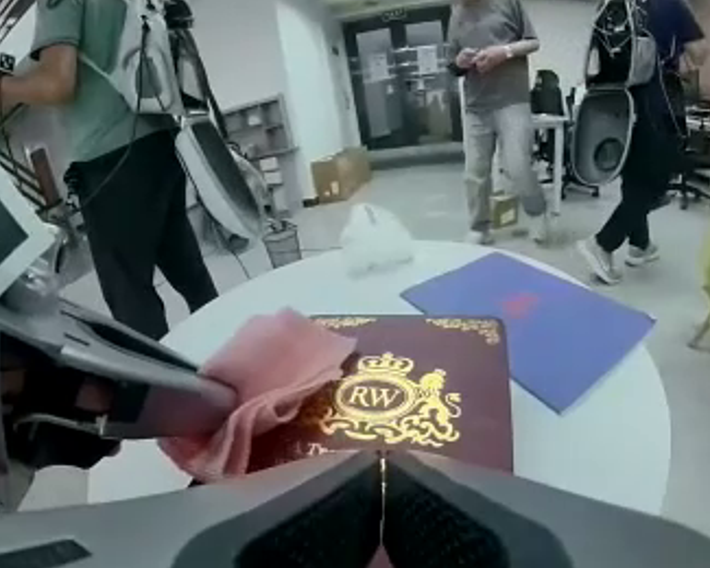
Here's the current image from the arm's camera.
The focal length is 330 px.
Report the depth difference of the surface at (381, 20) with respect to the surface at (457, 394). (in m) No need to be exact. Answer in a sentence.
The range offset of the surface at (381, 20) beyond the surface at (457, 394) is 4.3 meters.

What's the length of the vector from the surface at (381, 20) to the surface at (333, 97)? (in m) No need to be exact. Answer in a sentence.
distance from the surface at (381, 20) to the surface at (333, 97) is roughly 1.6 meters

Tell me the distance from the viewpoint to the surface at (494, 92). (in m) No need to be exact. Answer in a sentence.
The camera depth at the surface at (494, 92) is 1.6 meters.

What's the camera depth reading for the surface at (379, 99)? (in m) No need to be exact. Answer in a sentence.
The surface at (379, 99) sits 5.0 meters from the camera.

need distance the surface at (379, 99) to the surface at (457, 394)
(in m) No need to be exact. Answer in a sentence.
The estimated distance from the surface at (457, 394) to the surface at (379, 99) is 5.7 meters.

